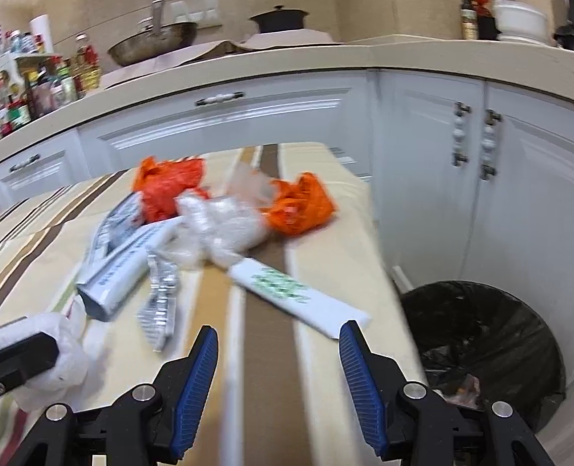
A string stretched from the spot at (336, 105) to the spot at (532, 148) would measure 53 cm.
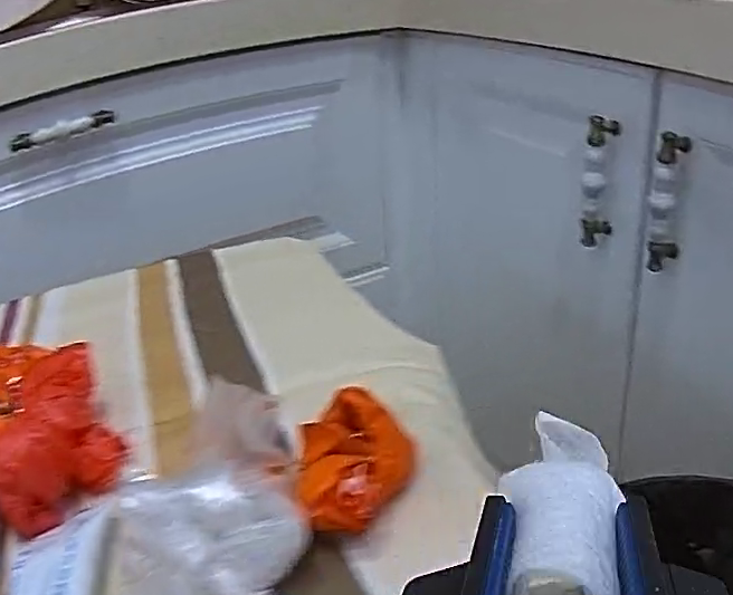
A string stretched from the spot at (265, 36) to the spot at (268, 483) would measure 60 cm.
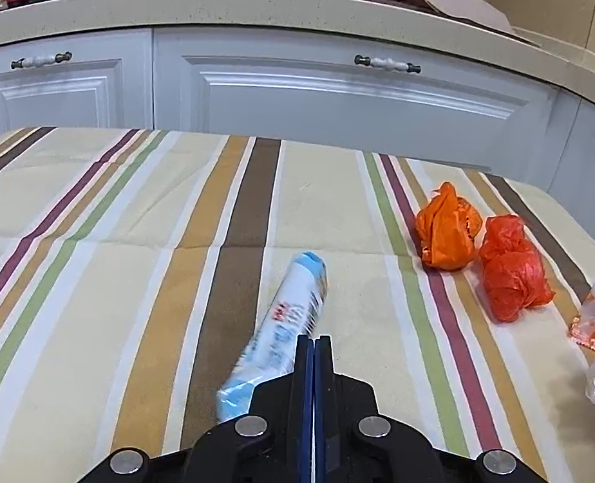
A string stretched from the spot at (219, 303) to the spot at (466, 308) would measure 16 cm.
